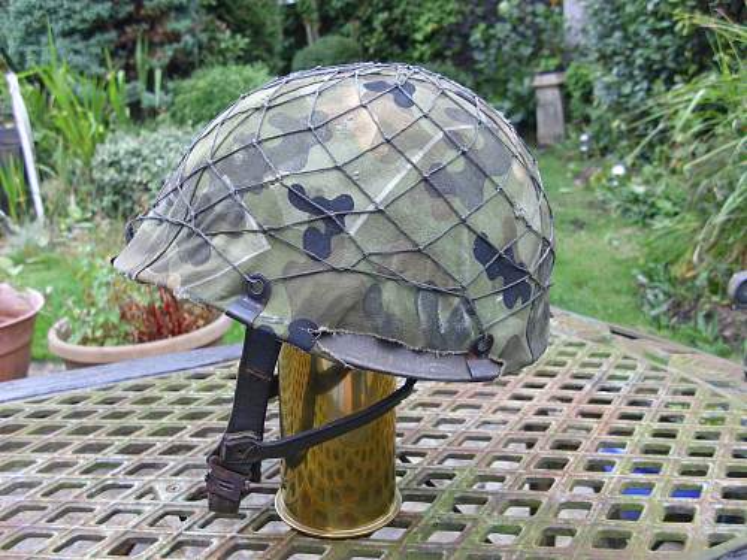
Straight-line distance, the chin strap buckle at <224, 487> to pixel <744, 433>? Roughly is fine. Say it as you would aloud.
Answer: Four hundred twenty-two millimetres.
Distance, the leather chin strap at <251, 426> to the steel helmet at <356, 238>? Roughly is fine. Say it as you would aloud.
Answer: One hundred forty-three millimetres.
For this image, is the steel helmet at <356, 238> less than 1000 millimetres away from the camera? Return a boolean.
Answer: True
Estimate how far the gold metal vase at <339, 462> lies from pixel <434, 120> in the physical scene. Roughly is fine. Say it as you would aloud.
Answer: Two hundred forty-five millimetres.
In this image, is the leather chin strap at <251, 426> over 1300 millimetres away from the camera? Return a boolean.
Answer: False
